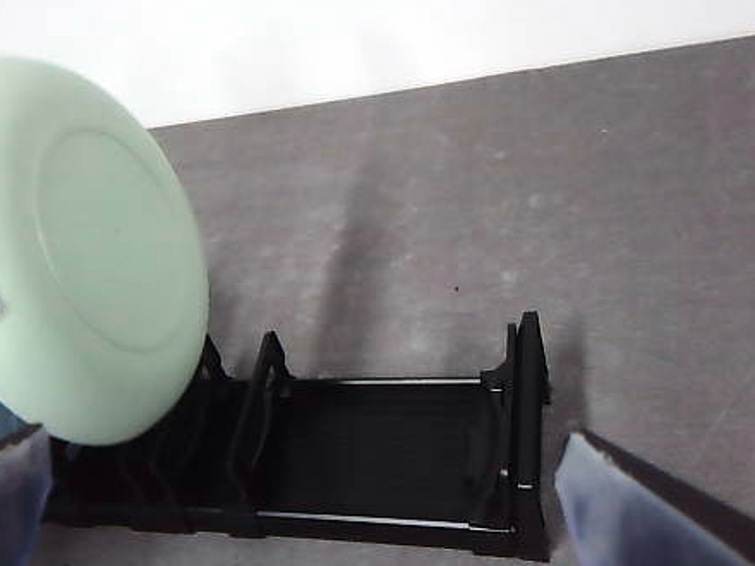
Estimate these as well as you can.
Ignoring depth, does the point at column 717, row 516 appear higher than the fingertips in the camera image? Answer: No.
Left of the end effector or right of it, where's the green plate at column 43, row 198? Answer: Left, as far as I can tell.
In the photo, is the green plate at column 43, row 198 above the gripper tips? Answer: Yes.
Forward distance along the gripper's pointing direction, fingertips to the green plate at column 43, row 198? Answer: Something like 23.5 centimeters.
